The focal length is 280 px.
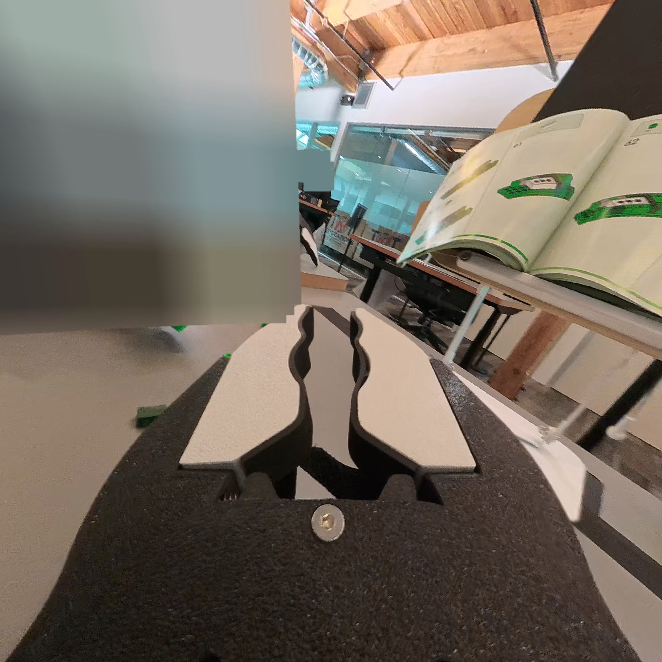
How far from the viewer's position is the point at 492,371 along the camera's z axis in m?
2.806

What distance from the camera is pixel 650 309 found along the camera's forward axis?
0.210 m

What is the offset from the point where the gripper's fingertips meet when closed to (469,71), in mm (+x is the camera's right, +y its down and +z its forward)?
(1806, -3367, 3471)

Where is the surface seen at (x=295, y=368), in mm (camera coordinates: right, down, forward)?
(-12, 12, 91)

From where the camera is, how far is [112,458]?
15.1cm

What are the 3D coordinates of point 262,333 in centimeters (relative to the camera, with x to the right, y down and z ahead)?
(-2.6, 0.1, 10.6)

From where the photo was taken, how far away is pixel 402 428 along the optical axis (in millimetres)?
71

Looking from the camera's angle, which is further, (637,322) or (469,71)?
(469,71)

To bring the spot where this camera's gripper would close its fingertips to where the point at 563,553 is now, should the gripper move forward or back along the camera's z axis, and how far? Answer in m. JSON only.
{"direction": "back", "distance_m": 0.094}

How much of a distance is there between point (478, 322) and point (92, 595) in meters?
4.002

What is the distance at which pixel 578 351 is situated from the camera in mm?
2884

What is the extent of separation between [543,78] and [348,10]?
2496 millimetres

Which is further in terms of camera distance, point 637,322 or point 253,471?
point 637,322

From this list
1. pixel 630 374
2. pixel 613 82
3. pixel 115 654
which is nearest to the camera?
pixel 115 654

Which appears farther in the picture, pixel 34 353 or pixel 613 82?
pixel 613 82

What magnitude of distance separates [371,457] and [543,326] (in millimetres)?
2439

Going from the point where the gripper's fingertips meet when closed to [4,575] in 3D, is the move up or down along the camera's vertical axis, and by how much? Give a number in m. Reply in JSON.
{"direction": "down", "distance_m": 0.099}

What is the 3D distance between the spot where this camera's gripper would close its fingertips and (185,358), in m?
0.170

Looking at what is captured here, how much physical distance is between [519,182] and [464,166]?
0.391ft

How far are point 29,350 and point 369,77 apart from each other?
6465 millimetres

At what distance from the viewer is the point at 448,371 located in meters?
0.089

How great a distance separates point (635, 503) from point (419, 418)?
0.413 meters

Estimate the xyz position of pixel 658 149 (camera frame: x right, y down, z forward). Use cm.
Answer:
(28.6, -15.9, 24.3)

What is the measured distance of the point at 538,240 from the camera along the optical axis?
0.266 metres

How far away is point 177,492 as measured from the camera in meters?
0.057

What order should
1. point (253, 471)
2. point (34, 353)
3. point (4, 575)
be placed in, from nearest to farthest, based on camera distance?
point (253, 471) → point (4, 575) → point (34, 353)

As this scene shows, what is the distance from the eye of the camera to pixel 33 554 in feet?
0.358
